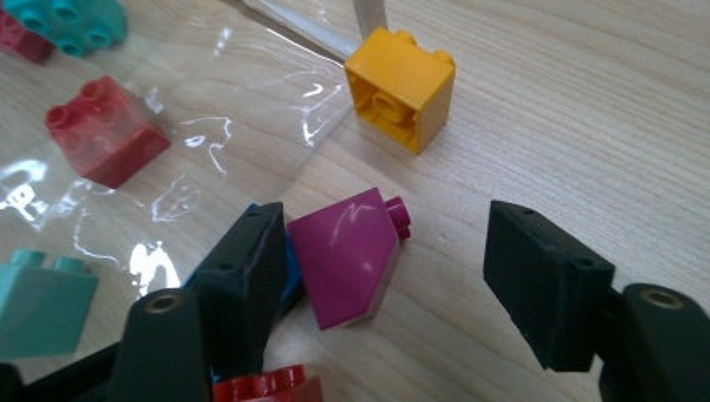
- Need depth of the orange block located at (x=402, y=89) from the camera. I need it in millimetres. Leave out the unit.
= 113
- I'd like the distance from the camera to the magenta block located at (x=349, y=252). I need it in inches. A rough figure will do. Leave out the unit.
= 4
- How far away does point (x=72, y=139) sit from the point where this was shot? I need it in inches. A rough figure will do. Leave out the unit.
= 6
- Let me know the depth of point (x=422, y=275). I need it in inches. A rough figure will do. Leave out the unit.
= 5
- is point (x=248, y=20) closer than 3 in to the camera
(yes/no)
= No
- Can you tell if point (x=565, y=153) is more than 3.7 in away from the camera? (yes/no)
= Yes
